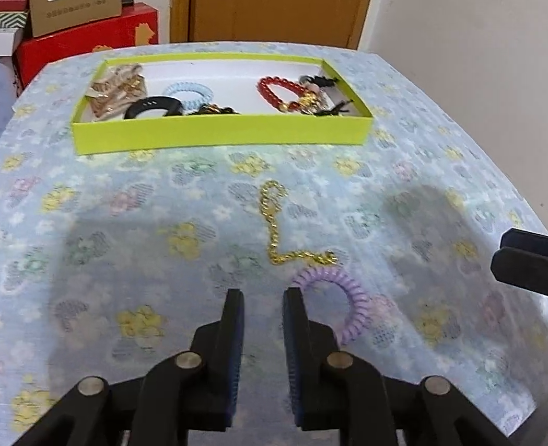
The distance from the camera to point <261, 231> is 220 mm.
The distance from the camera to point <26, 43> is 513 mm.
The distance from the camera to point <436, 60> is 1101 mm.
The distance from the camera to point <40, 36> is 536 mm.
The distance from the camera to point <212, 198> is 233 mm.
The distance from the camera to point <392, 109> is 387 mm.
